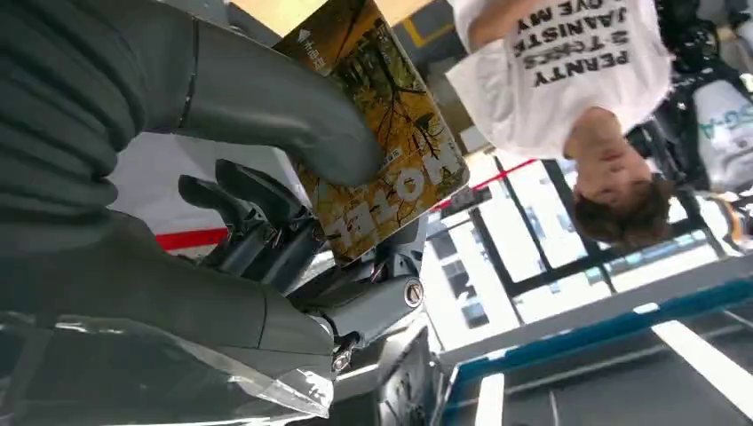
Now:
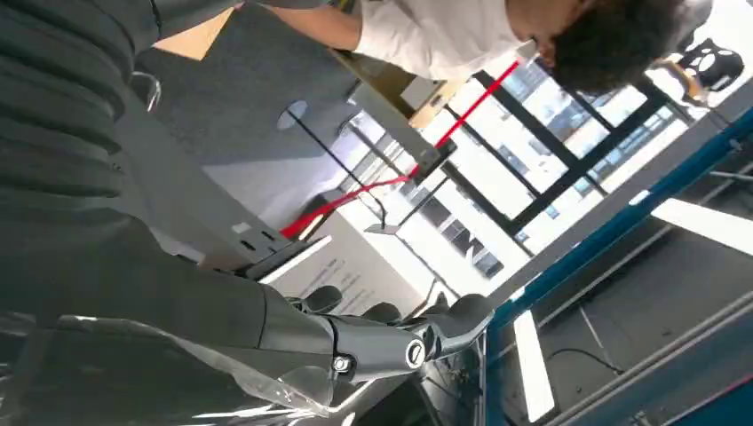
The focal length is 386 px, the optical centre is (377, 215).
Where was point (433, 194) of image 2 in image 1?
[449, 231]
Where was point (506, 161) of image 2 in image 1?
[529, 222]
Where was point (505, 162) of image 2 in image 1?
[528, 223]
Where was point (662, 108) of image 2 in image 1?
[698, 231]
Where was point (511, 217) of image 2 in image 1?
[514, 280]
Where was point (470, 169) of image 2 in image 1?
[493, 220]
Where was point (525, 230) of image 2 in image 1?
[523, 295]
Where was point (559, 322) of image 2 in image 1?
[528, 396]
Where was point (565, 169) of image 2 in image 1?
[583, 254]
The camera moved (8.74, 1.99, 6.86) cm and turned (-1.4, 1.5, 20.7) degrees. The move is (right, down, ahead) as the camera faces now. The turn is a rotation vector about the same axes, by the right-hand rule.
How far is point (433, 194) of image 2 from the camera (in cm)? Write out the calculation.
In image 1: (449, 231)
Lens distortion: small
Corrected for the turn = (449, 231) rotated by (1.4, -1.5, -20.7) degrees = (438, 197)
Shift in x = 438 - 433 = 5 px, too small to triangulate
Estimated depth ≈ 512.0 cm
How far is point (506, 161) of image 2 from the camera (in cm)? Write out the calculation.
In image 1: (529, 222)
Lens distortion: small
Corrected for the turn = (529, 222) rotated by (1.4, -1.5, -20.7) degrees = (509, 161)
Shift in x = 509 - 506 = 3 px, too small to triangulate
Estimated depth ≈ 479.4 cm
